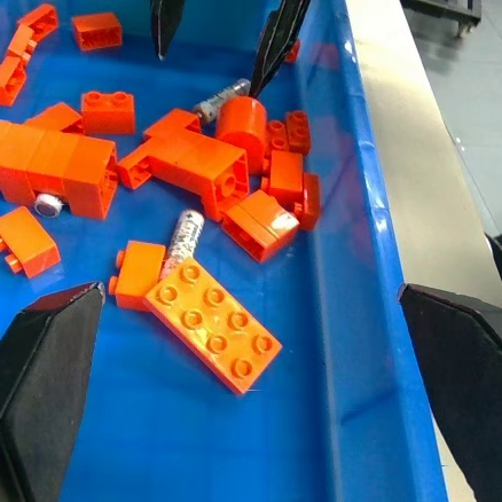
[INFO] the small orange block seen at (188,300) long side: 6 cm.
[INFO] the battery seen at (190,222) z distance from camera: 22 cm.
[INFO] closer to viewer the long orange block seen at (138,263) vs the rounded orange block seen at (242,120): The long orange block.
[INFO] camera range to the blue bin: 18 cm.
